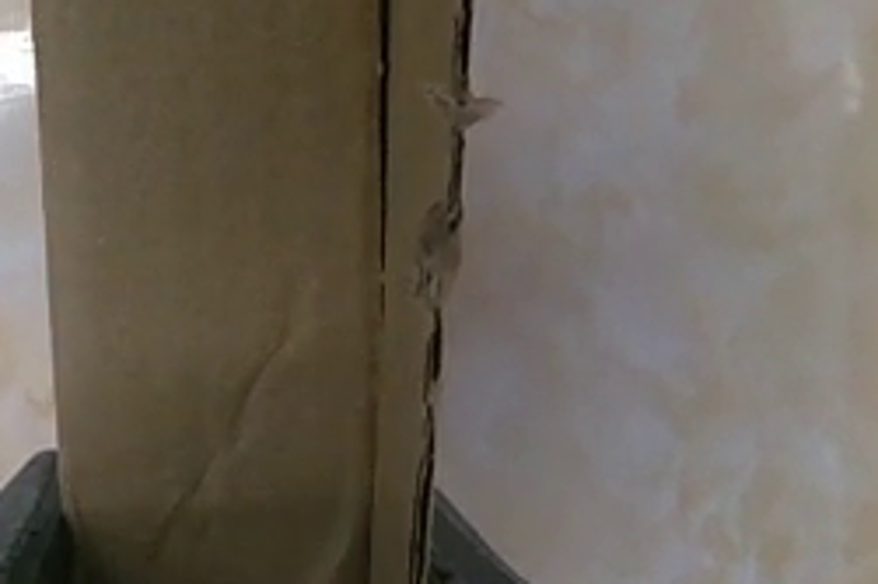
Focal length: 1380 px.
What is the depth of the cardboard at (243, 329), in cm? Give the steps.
Real size ≈ 3.3 cm
Endpoints: (53, 334), (434, 325)
Apparent size = √((434 − 53)² + (334 − 325)²) = 381 px
Depth = focal length × real size ÷ apparent size = 1380 × 3.3 ÷ 381 = 12.0 cm
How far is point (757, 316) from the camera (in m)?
0.27
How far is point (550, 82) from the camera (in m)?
0.26
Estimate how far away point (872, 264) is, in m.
0.26
